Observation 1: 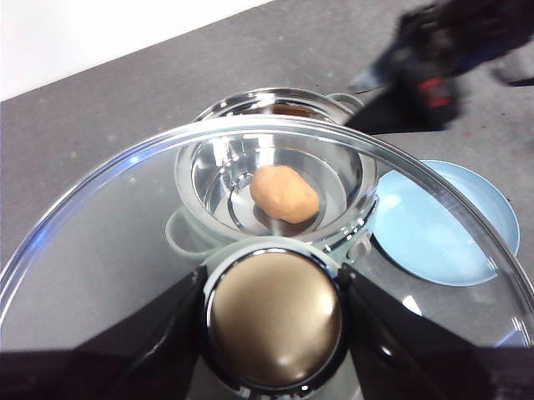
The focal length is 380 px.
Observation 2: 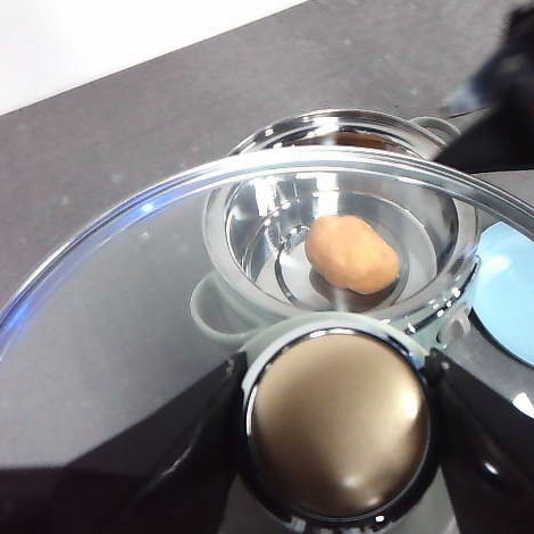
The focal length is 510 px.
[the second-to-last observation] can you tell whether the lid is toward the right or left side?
left
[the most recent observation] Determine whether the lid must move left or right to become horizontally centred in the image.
right
